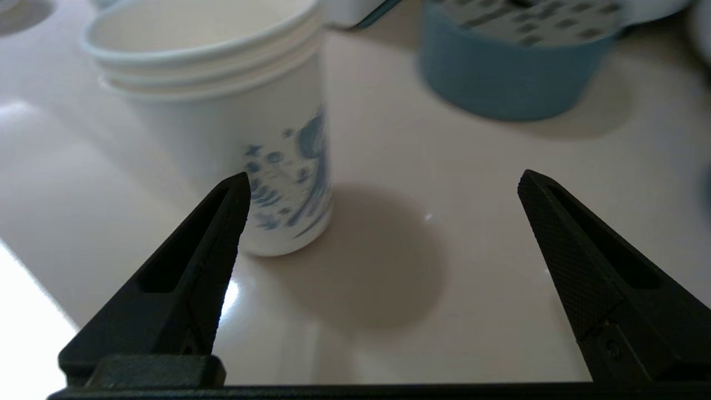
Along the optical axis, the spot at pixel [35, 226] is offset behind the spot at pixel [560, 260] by 0.112 m.
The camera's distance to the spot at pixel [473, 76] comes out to 0.224 m.
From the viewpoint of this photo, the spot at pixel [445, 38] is 0.227 m away.
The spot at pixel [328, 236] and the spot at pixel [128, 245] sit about 0.112 m from each other.
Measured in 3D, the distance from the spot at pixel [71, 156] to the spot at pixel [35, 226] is 0.057 m.
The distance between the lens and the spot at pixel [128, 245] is 0.201 m.
